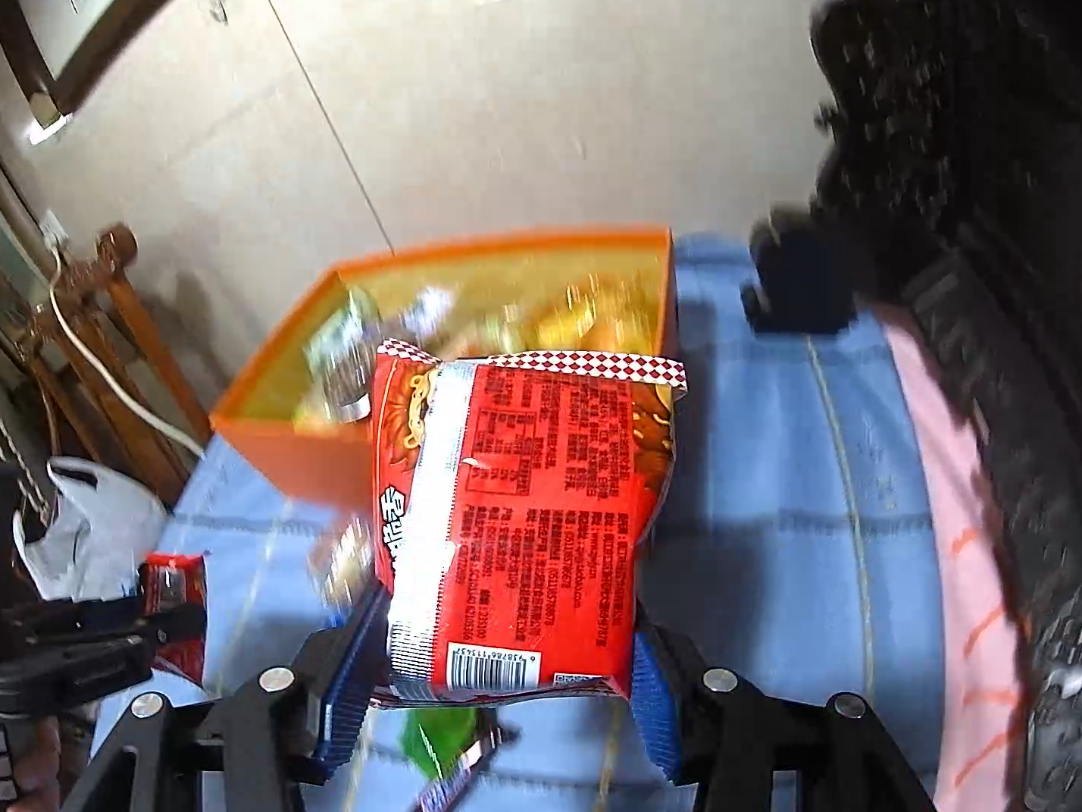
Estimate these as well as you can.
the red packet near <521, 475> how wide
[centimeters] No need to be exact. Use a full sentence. To fit around the red packet near <521, 475>, the fingers should spread 6 cm.
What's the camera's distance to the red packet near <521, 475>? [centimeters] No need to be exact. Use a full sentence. The camera is separated from the red packet near <521, 475> by 10 cm.
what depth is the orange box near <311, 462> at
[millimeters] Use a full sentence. The camera sees the orange box near <311, 462> at a depth of 304 mm.
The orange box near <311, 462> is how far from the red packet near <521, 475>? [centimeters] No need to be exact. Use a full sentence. Measured point to point, the red packet near <521, 475> and the orange box near <311, 462> are 25 cm apart.
